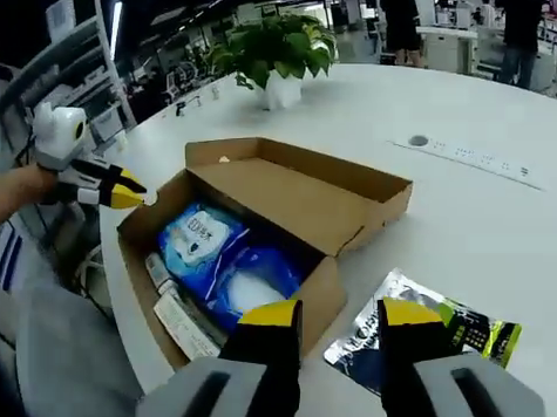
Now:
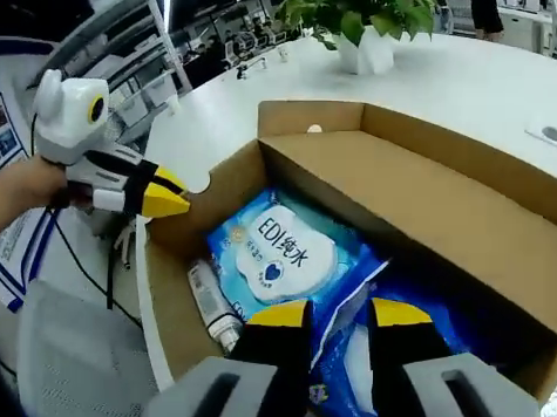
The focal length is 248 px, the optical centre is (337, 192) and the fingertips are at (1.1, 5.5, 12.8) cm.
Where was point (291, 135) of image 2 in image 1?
[207, 164]
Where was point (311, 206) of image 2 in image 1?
[218, 208]
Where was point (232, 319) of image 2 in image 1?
[171, 281]
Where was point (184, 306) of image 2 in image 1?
[145, 279]
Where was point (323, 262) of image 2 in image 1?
[220, 237]
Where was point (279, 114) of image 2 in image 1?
[199, 151]
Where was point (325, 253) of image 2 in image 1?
[222, 232]
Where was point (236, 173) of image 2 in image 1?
[173, 192]
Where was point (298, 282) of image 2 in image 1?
[207, 249]
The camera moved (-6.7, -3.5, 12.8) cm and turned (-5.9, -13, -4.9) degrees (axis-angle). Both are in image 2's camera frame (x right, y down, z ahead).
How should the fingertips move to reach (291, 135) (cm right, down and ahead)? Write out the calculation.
In image 1: (207, 164)
Lens distortion: too large to triangulate
Depth ≈ 26.4 cm
Right of the camera ≈ -5.1 cm
Down from the camera ≈ -6.3 cm
From the fingertips = (right, down, depth) − fingertips = (-5.1, -6.3, 26.4) − (1.1, 5.5, 12.8) = (-6.2, -11.8, 13.6) cm
Would closing now pinch that exact spot? no
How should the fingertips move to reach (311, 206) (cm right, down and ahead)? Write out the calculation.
In image 1: (218, 208)
Lens distortion: small
Without the rotation = (218, 208) rotated by (5.9, 13, 4.9) degrees = (282, 175)
Parallax in y = 175 − 206 = -31 px
Pixels from centre = 175 − 192 = -17 px
Depth = (focal length × move down − pixels from centre × move ahead) / parallax = (248 × (-3.5) − (-17) × 12.8) / (-31) = (-868 − (-217.6)) / (-31) = -650.4 / (-31) = 21.0 cm
Right of the camera = (x − centre x) × depth / focal length = (311 − 337) × 21.0 / 248 = -2.2 cm
Down from the camera = (y − centre y) × depth / focal length = (206 − 192) × 21.0 / 248 = 1.2 cm
From the fingertips = (right, down, depth) − fingertips = (-2.2, 1.2, 21.0) − (1.1, 5.5, 12.8) = (-3.3, -4.3, 8.2) cm
Would closing now pinch that exact spot? no
